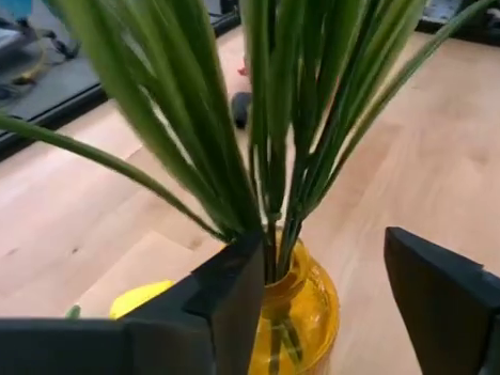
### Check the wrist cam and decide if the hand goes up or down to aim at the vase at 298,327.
Down

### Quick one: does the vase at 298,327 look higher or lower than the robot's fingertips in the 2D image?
Lower

